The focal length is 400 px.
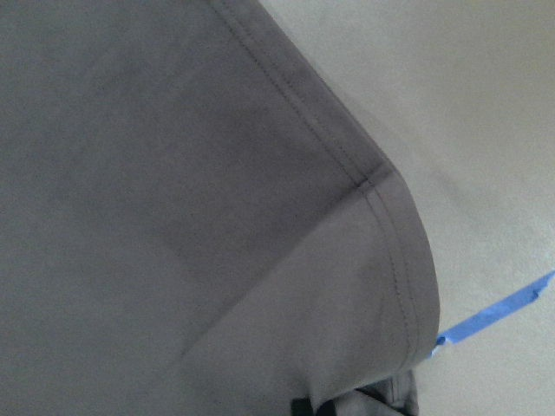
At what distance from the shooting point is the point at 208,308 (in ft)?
0.772

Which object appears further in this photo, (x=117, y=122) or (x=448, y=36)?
(x=117, y=122)

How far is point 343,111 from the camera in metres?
0.221

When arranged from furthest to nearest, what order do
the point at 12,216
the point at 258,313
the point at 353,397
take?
the point at 12,216 > the point at 258,313 > the point at 353,397

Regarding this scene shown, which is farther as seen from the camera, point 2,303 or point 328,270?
point 2,303

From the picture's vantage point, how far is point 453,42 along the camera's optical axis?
0.211m

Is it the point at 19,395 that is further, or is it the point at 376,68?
the point at 19,395

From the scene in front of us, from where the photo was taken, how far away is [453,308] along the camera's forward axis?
0.235 metres

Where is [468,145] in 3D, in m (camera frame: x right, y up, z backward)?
(0.104, 0.034, -0.218)

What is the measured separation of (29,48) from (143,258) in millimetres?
141

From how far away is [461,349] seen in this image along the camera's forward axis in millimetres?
238

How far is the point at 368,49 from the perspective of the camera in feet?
0.709

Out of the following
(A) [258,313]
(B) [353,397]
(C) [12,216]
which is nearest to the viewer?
(B) [353,397]

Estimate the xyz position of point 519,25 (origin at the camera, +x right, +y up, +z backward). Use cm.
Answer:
(12.4, 9.4, -20.6)

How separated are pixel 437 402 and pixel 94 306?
0.221 m

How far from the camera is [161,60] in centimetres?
22.8

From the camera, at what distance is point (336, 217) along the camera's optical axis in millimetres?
217

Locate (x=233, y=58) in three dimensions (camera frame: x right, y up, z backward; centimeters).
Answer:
(-2.5, 8.3, -22.4)

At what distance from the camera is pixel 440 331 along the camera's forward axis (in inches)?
9.35

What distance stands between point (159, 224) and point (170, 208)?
1.2 centimetres

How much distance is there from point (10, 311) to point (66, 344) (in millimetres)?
42

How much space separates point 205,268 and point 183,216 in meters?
0.033

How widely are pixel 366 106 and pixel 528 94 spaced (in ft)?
0.276
